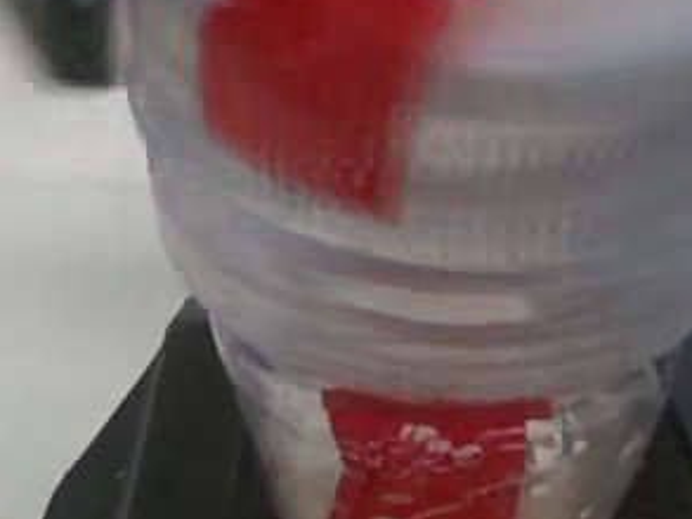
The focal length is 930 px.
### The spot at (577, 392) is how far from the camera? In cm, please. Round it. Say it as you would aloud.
Six centimetres

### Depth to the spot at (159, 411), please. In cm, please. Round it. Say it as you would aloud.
Seven centimetres

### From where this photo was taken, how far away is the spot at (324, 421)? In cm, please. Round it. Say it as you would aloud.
Six centimetres

